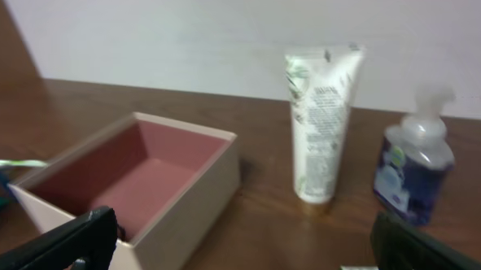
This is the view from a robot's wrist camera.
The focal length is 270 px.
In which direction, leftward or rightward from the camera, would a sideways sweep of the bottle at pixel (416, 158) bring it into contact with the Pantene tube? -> leftward
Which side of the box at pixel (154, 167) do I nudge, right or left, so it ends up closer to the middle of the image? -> left
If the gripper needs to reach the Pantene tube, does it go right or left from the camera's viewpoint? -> right
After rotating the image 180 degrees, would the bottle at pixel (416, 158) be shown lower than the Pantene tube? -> no
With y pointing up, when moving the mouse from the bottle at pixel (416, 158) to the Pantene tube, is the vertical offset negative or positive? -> positive
